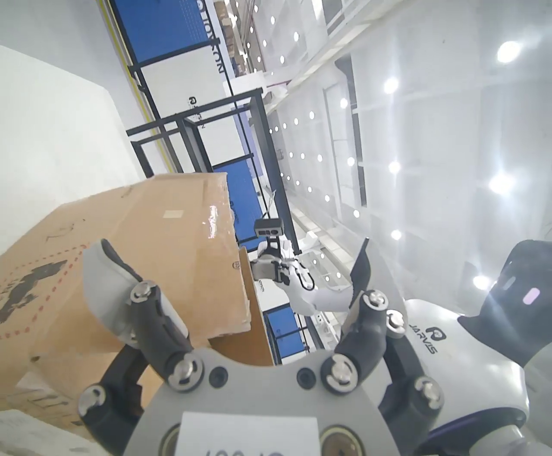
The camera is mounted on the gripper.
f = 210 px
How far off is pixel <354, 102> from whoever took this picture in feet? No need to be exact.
15 feet or so.
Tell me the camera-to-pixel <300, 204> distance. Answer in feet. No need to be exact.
Depth: 24 feet.
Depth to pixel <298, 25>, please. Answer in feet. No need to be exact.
15 feet or so.
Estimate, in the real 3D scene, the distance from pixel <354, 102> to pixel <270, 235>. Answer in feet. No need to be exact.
approx 18 feet
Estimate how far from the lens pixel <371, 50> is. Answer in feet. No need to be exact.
Depth: 12 feet.
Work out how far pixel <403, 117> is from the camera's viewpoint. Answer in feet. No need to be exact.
It's about 12 feet away.
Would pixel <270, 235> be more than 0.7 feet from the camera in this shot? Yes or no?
yes
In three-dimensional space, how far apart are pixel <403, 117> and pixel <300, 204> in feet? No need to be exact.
Roughly 13 feet.
